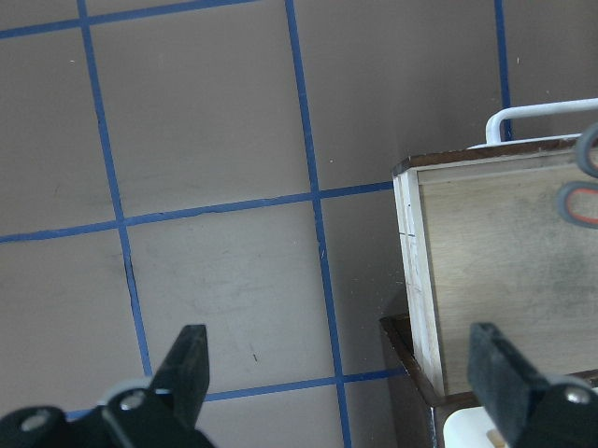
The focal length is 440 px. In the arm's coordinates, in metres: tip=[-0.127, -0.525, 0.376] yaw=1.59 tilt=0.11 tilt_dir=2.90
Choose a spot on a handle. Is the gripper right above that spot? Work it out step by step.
Handle: at (580, 105)
Spot straight below the gripper: (314, 224)
Gap right in the picture: about 0.231 m
Gap up in the picture: about 0.116 m
Picture right, in the arm's axes = (cos(yaw), sin(yaw)) = (cos(1.59), sin(1.59)) = (-0.019, 1.000)
Picture up, in the arm's axes = (-sin(yaw), cos(yaw)) = (-1.000, -0.019)
Move = gap right * picture right + gap up * picture up = 0.231 * (-0.019, 1.000) + 0.116 * (-1.000, -0.019) = (-0.120, 0.229) m
Goal = tip + move = (-0.127, -0.525) + (-0.120, 0.229) = (-0.247, -0.296) m
Distance to move = sqrt((-0.120)^2 + 0.229^2) = 0.259 m
Lined up (within 0.02 m)? 0.259 >= 0.02, so no
